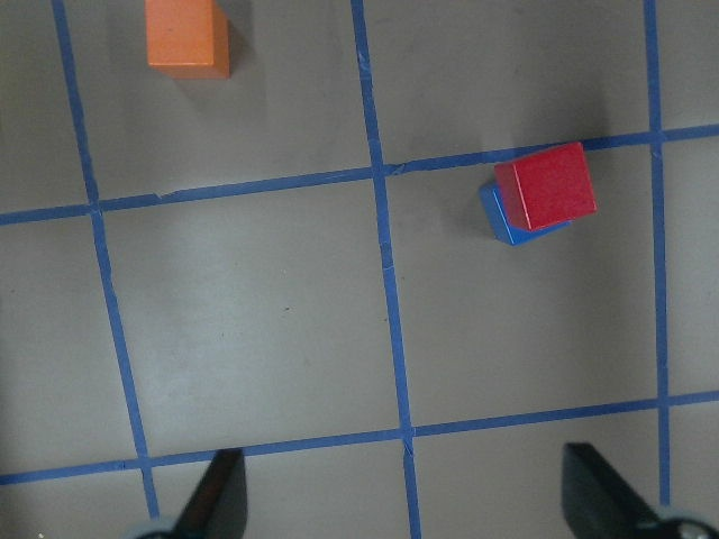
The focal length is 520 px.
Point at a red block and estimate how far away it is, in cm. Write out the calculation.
Pixel: (545, 185)
Opposite edges: (503, 201), (589, 176)
Span in the image = √((589 - 503)² + (201 - 176)²) = 90 px
Real span ≈ 5.9 cm
Distance = focal length × real span / span in the image = 520 × 5.9 / 90 = 34.1 cm
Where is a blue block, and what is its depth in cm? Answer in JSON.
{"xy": [510, 235], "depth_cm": 40.4}
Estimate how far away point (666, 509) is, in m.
0.498
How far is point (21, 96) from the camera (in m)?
0.434
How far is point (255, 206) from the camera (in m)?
0.450
